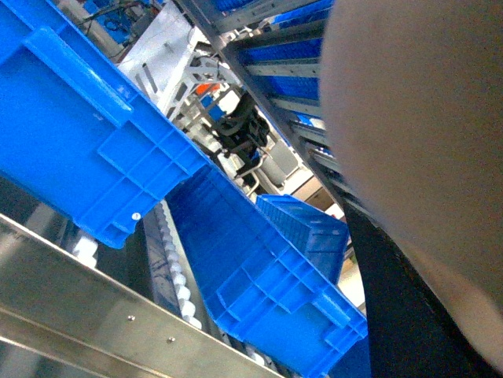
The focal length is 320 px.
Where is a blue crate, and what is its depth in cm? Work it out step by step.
Position in the image: (86, 145)
Edge pixels: (7, 177), (116, 68)
Apparent size = √((116 - 7)² + (177 - 68)²) = 154 px
Actual size ≈ 16.7 cm
Depth = focal length × actual size / apparent size = 320 × 16.7 / 154 = 34.7 cm
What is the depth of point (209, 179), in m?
0.84
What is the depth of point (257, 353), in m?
0.53
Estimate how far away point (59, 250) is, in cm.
27.6
